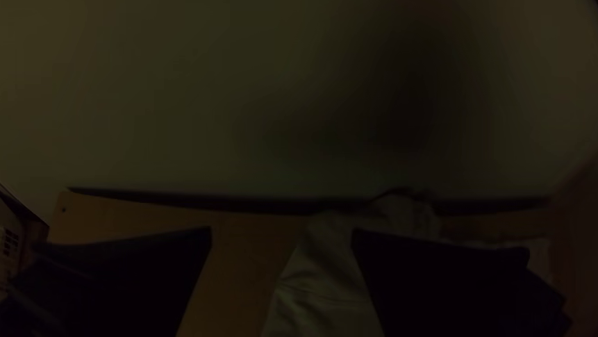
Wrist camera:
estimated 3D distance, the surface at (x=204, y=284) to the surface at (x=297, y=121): 0.187 metres
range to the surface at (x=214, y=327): 0.191 metres
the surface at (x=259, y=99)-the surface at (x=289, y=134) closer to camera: the surface at (x=259, y=99)
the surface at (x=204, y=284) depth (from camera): 0.215 metres
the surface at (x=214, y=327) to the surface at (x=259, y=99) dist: 0.219 metres
